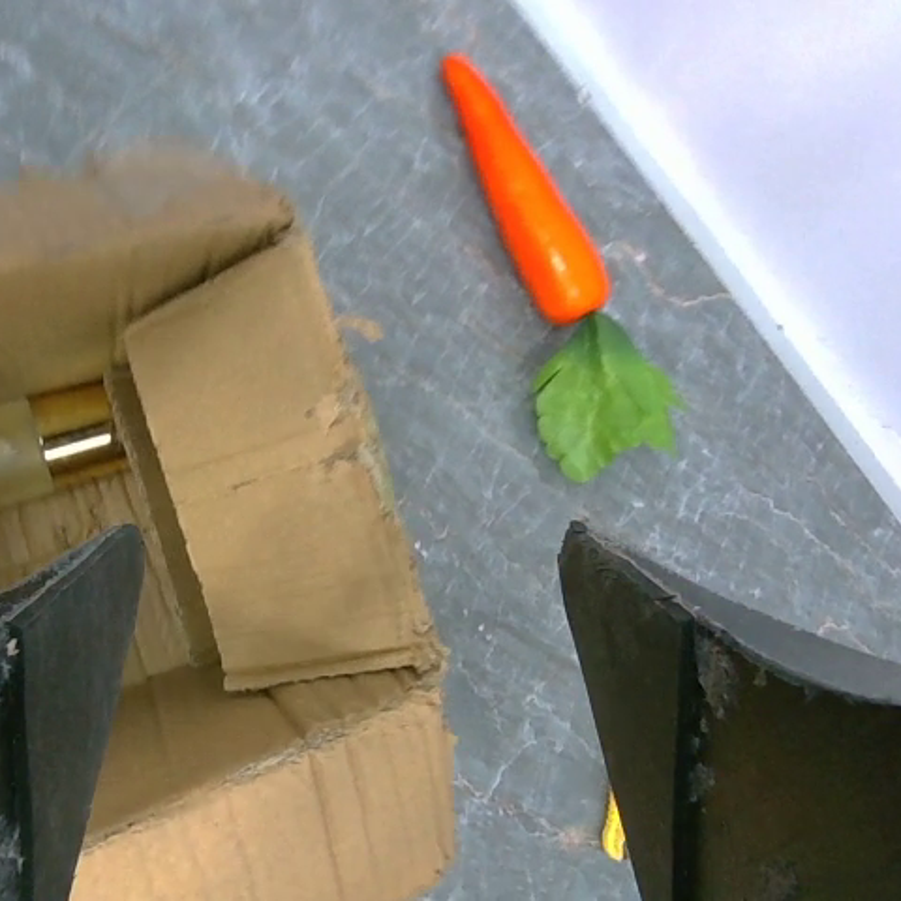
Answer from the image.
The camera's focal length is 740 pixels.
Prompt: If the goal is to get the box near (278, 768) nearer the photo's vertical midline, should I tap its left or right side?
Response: Left

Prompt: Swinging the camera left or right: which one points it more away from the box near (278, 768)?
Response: Right

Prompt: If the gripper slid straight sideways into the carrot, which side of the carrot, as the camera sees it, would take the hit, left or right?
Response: Left

